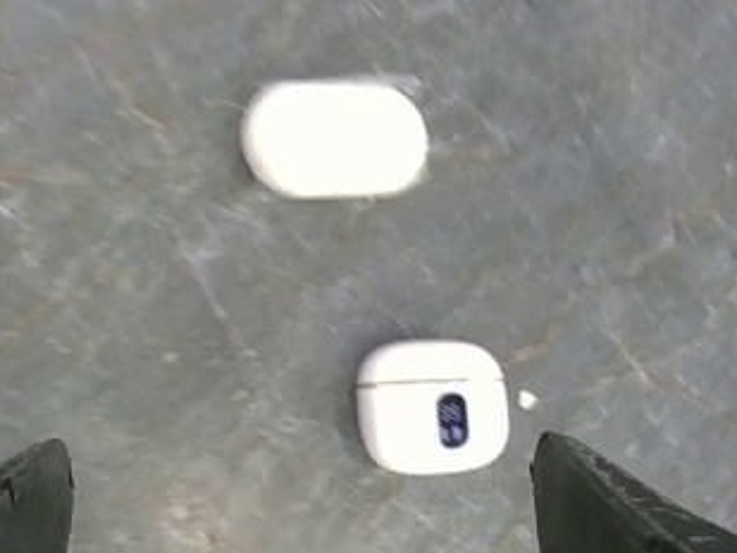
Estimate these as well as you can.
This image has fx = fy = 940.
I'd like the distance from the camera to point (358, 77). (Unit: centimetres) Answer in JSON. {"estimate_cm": 35.4}
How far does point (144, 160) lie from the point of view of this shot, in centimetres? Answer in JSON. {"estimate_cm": 31.0}
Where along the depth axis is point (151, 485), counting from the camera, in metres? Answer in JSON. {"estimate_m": 0.284}
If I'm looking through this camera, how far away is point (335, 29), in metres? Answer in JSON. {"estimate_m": 0.355}
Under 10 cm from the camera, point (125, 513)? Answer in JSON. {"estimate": false}
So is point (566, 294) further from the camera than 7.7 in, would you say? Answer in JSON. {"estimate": true}
